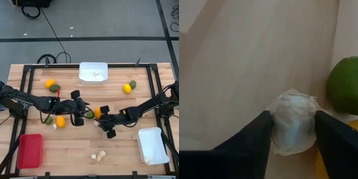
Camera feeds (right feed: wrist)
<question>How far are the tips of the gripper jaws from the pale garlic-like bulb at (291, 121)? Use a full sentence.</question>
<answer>The Euclidean distance from the gripper fingertips to the pale garlic-like bulb at (291, 121) is 0.011 m.</answer>
